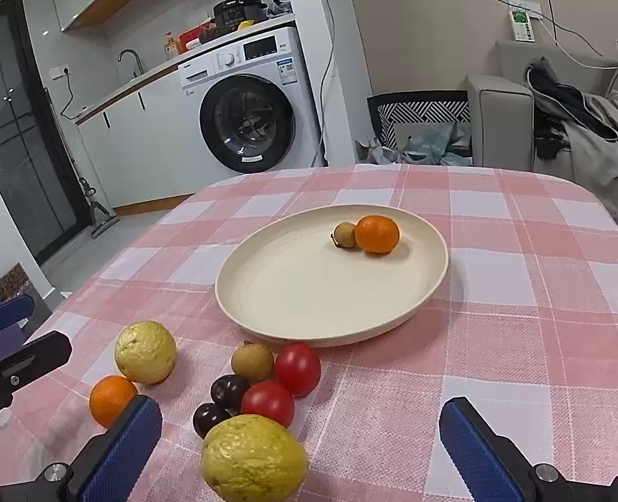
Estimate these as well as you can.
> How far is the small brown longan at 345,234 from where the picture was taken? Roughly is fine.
32 centimeters
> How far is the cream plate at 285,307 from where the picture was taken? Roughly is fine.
27 centimeters
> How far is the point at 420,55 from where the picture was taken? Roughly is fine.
151 centimeters
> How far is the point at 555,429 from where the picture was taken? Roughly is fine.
13 centimeters
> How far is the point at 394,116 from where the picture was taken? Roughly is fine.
171 centimeters
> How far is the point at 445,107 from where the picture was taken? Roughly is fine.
159 centimeters
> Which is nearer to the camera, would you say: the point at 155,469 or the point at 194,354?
the point at 155,469
